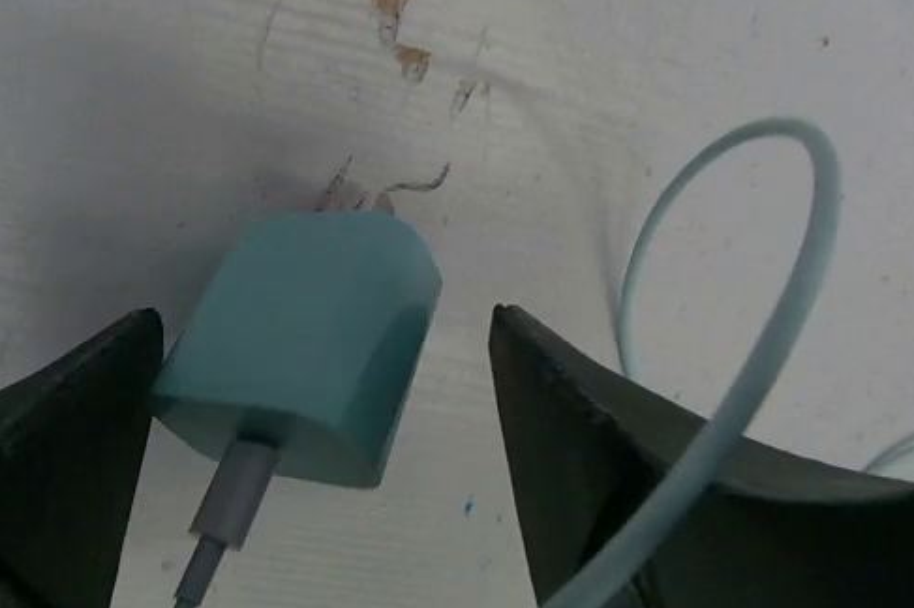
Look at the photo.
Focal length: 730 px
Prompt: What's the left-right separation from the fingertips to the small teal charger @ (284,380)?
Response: 0.5 cm left

